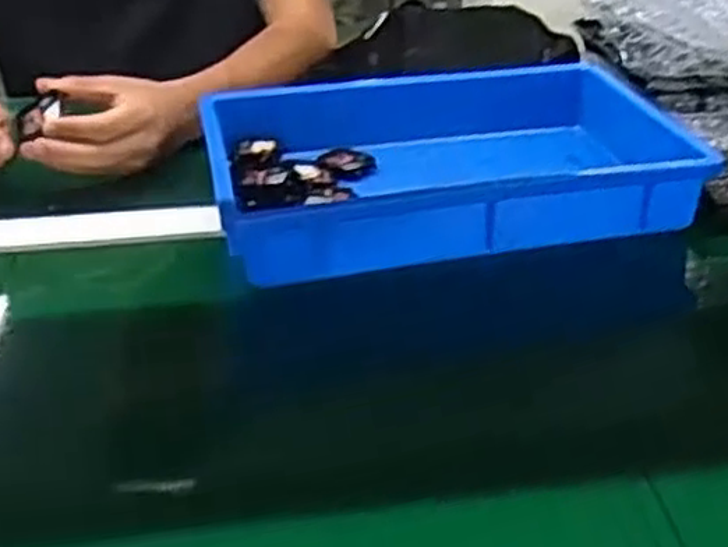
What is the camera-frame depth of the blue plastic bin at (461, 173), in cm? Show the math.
Edge pixels: (219, 213), (711, 146)
Actual size across the view ≈ 41.8 cm
Size in the image = √((711 - 219)² + (213 - 146)²) = 497 px
Focal length ≈ 910 px
Depth = focal length · actual size / size in the image = 910 · 41.8 / 497 = 76.5 cm
